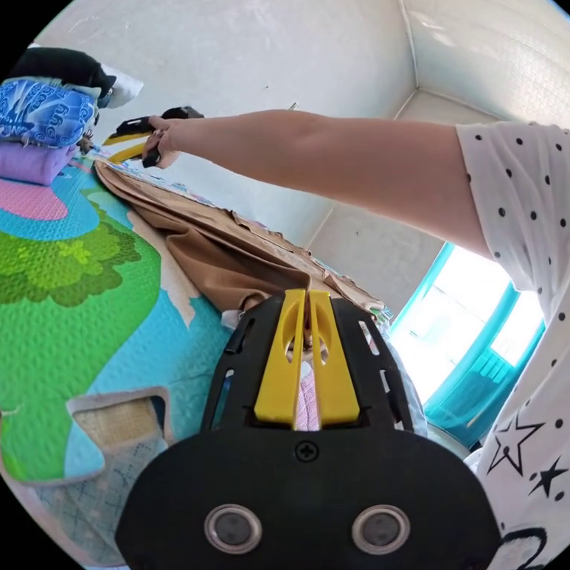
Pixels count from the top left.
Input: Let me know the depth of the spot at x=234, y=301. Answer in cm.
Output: 16.8 cm
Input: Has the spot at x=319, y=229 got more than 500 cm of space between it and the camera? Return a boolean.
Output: False
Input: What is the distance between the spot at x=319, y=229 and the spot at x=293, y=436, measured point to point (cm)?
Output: 207.4 cm
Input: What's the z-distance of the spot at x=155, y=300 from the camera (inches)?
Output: 5.4 in
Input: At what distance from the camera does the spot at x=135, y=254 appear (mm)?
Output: 164 mm
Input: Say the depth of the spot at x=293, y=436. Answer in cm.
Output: 4.8 cm
